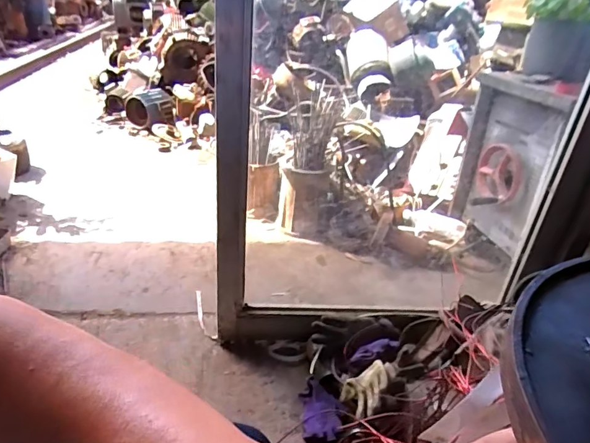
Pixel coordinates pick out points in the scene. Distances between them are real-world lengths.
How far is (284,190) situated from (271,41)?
1.340 meters

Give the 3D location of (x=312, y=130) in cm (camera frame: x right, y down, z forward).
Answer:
(5.7, -29.9, 148.9)

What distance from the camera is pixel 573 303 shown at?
0.211m

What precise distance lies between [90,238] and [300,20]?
182.4cm

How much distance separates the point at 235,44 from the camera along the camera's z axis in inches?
29.87

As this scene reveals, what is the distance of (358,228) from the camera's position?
1.015m

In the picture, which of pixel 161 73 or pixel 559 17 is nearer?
pixel 559 17

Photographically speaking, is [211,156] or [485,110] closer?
[485,110]

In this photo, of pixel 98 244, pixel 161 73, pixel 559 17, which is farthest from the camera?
pixel 161 73

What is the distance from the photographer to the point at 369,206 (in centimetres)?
162.7

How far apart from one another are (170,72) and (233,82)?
1913 mm

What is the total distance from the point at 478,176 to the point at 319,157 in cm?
50.1

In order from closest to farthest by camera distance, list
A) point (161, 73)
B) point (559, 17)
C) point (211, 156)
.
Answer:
1. point (559, 17)
2. point (211, 156)
3. point (161, 73)

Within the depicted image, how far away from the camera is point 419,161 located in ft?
5.965

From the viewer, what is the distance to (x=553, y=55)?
1.303 metres

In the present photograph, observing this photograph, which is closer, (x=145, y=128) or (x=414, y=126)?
(x=414, y=126)

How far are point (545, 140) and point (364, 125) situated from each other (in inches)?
26.91

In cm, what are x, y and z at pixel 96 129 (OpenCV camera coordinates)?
(-116.2, -53.8, 259.1)

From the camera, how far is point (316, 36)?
270.2 centimetres

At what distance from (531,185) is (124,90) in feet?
7.518

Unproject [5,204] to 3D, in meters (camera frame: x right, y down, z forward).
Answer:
(-1.054, -0.062, 1.598)

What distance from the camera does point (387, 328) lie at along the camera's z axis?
1103 millimetres

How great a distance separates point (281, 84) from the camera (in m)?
2.420
